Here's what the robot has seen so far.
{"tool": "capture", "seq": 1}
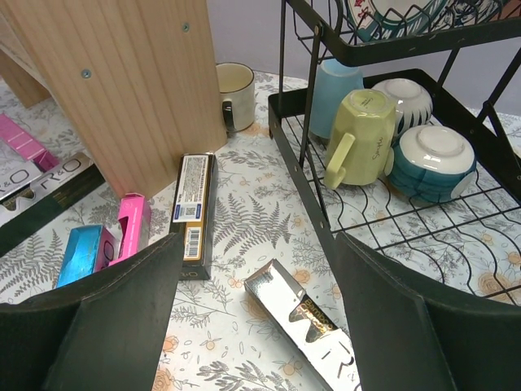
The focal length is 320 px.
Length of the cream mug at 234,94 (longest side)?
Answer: close to 11.2 centimeters
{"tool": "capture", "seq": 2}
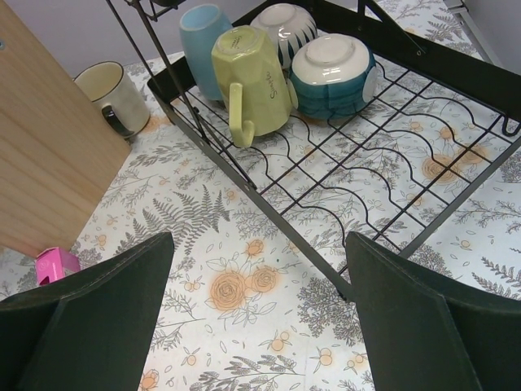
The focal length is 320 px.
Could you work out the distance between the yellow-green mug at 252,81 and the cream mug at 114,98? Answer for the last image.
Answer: approx 21.9 centimeters
